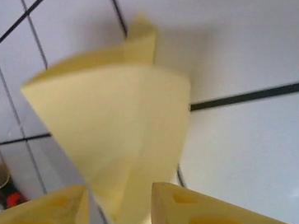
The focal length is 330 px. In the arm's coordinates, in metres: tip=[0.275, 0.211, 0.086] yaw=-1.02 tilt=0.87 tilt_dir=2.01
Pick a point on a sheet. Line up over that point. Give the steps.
Sheet: at (112, 111)
Spot straight below the gripper: (251, 117)
Error right in the image ≈ -0.062 m
Error up in the image ≈ -0.011 m
Image right, in the arm's axes = (cos(yaw), sin(yaw)) = (cos(-1.02), sin(-1.02)) = (0.523, -0.852)
Image up, in the arm's axes = (-sin(yaw), cos(yaw)) = (0.852, 0.523)
Move = error right × image right + error up × image up = -0.062 × (0.523, -0.852) + (-0.011) × (0.852, 0.523) = (-0.042, 0.047) m
Goal = tip + move = (0.275, 0.211) + (-0.042, 0.047) = (0.233, 0.258) m
Distance to move = √((-0.042)² + 0.047²) = 0.063 m
Lined up to begin with (within 0.02 m)? 0.063 ≥ 0.02, so no
